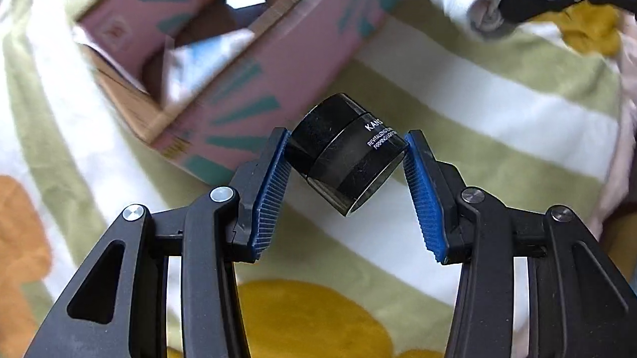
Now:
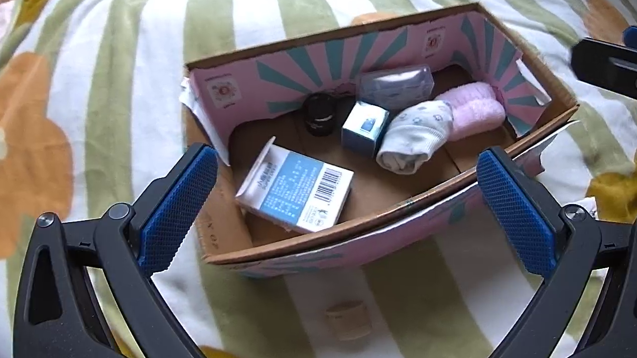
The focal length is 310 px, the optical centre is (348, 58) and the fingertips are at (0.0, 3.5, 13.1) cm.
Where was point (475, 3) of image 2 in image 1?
out of view
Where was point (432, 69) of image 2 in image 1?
out of view
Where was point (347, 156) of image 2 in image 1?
[243, 25]
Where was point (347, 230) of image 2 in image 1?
[251, 41]
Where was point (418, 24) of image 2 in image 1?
out of view
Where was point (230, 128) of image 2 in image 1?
[138, 66]
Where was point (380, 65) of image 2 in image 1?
out of view
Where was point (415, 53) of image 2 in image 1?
out of view
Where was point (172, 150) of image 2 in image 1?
[101, 121]
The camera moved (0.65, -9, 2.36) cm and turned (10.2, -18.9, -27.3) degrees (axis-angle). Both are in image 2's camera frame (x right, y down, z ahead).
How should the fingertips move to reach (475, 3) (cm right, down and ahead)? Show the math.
Same point in image 1: out of view, so can't triangulate
Estimated depth ≈ 32.4 cm
Right of the camera ≈ 14.3 cm
Down from the camera ≈ -6.3 cm
From the fingertips = (right, down, depth) - fingertips = (14.3, -6.3, 32.4) - (0.0, 3.5, 13.1) = (14.3, -9.8, 19.3) cm
Would closing now pinch that exact spot? no
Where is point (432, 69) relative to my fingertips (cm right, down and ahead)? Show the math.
Same point in image 1: out of view, so can't triangulate
Estimated depth ≈ 36.5 cm
Right of the camera ≈ 10.3 cm
Down from the camera ≈ 1.3 cm
From the fingertips = (right, down, depth) - fingertips = (10.3, 1.3, 36.5) - (0.0, 3.5, 13.1) = (10.3, -2.2, 23.4) cm
Would closing now pinch that exact spot? no
